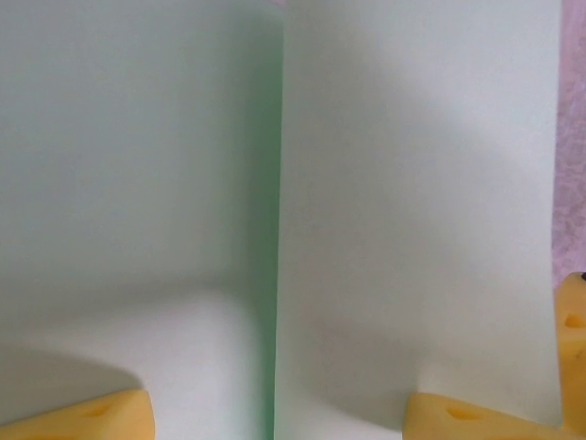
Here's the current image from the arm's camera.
Tell me how much farther the gripper must advance to line up with the sheet near column 409, row 211. [mm]
-> 15 mm.
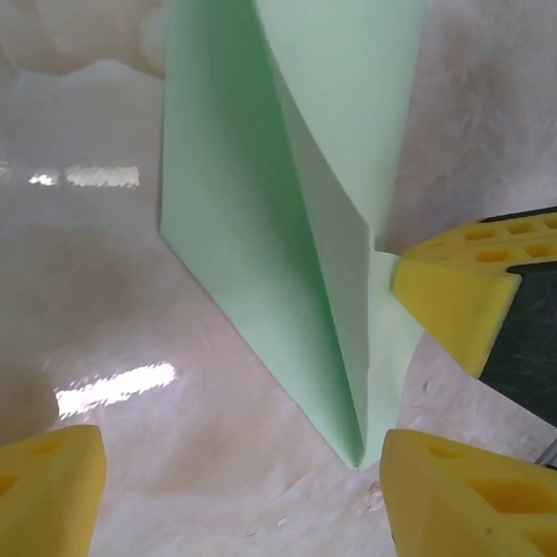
Tell me how much farther the gripper must advance to line up with the paper near column 247, row 209.
1. 27 mm
2. 174 mm
3. 50 mm
4. 93 mm
-> 3.
